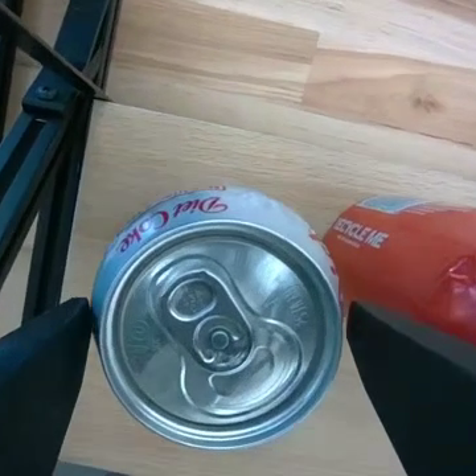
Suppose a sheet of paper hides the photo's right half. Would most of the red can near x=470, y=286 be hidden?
Yes
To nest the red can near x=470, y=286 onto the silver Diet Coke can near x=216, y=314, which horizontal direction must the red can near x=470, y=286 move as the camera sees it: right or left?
Left
